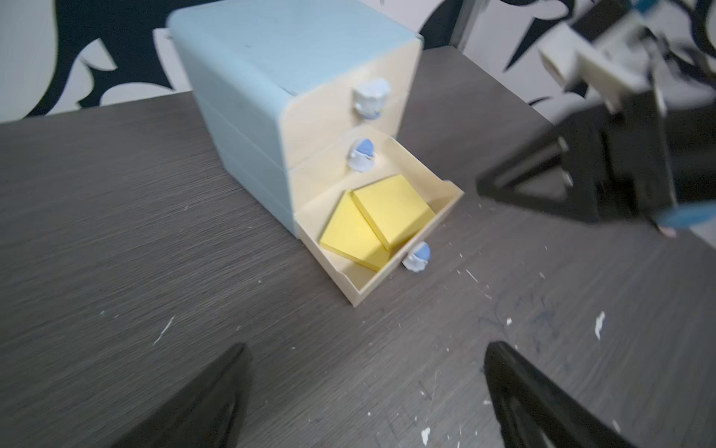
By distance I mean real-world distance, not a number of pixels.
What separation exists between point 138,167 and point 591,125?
0.441 m

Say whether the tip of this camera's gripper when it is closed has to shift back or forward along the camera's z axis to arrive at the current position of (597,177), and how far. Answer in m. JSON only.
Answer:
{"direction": "forward", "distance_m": 0.046}

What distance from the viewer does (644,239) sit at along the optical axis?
1.208ft

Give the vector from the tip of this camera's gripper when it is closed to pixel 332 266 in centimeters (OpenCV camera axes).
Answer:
(-2.9, -0.6, 14.1)

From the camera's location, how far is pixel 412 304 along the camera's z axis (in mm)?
268

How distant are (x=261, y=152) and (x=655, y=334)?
0.465m

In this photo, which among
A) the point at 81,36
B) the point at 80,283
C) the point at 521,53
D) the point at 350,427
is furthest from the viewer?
the point at 521,53

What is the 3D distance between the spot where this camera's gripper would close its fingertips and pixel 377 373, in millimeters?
157

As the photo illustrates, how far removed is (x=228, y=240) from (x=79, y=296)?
0.126 meters

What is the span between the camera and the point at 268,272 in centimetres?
26.2

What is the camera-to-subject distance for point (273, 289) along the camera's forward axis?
0.832 feet

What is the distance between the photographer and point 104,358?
204mm

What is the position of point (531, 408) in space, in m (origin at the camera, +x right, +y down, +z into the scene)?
(0.048, 0.052, 0.072)

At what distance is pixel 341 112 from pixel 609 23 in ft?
0.611

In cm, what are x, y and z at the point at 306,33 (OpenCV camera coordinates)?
(-4.5, -13.5, 19.7)

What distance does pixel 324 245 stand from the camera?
0.274 m

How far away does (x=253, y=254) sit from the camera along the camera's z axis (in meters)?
0.270

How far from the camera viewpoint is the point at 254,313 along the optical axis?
23.9 cm

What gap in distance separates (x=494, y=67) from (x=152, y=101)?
0.733 metres

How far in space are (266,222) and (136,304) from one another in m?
0.134

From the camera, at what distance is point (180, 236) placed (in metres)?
0.268

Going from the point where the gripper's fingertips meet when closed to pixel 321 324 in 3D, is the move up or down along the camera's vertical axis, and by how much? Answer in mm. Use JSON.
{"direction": "down", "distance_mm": 48}

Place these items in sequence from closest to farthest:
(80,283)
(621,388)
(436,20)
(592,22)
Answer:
1. (592,22)
2. (80,283)
3. (621,388)
4. (436,20)

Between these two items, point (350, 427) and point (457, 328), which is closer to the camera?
point (350, 427)

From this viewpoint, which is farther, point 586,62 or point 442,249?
point 442,249

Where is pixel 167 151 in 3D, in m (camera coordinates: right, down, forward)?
(-0.258, -0.080, 0.329)

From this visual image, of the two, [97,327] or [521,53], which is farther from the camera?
[521,53]
